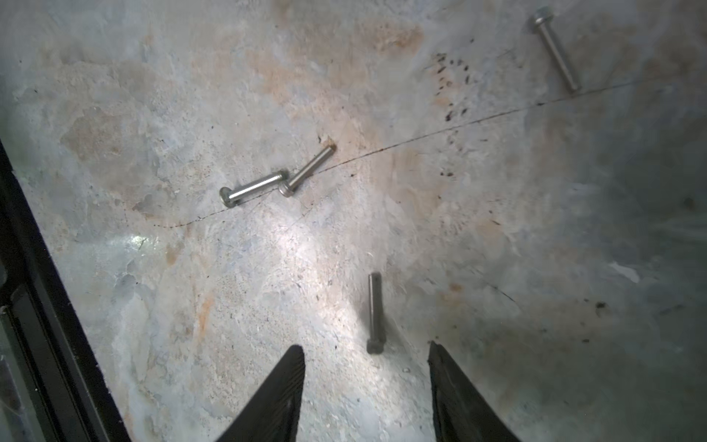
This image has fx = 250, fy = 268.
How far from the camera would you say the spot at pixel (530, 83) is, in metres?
Its depth is about 0.114 metres.
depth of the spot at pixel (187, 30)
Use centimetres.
It's about 16.2 centimetres away.
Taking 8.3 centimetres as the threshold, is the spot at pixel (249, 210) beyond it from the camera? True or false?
True.
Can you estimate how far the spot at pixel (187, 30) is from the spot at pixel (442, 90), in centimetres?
It's about 16.8 centimetres.
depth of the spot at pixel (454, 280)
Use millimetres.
Estimated at 119 millimetres.
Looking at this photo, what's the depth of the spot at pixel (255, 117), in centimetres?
The camera is 14.8 centimetres from the spot at pixel (255, 117).
